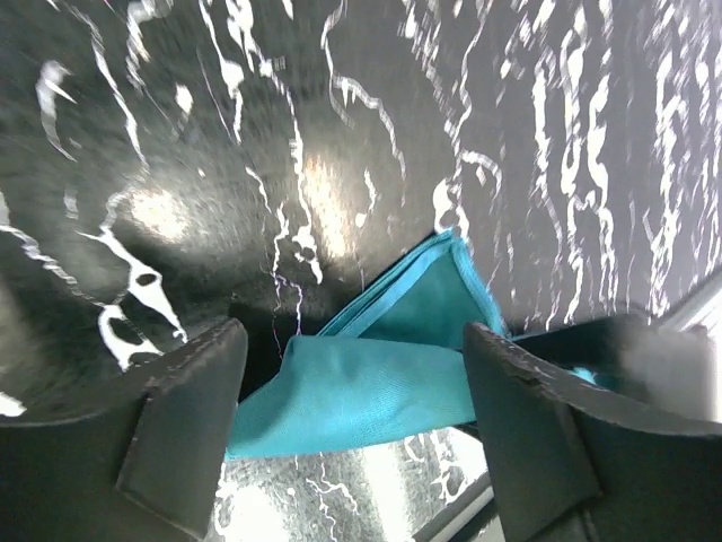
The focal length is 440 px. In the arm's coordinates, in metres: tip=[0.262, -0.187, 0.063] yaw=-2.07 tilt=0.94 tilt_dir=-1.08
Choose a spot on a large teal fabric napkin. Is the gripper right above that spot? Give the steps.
Large teal fabric napkin: pixel (379, 378)
Going straight down, the gripper lands at: (283, 306)
Offset right in the image ≈ 0.026 m
Offset up in the image ≈ -0.028 m
Image right, in the arm's axes = (cos(yaw), sin(yaw)) = (cos(-2.07), sin(-2.07)) = (-0.479, -0.878)
Image up, in the arm's axes = (-sin(yaw), cos(yaw)) = (0.878, -0.479)
Move = offset right · image right + offset up · image up = 0.026 · (-0.479, -0.878) + (-0.028) · (0.878, -0.479) = (-0.037, -0.009) m
New position = tip + move = (0.262, -0.187) + (-0.037, -0.009) = (0.225, -0.196) m
Distance to move = √((-0.037)² + (-0.009)²) = 0.038 m
Lined up (within 0.02 m)? 0.038 ≥ 0.02, so no
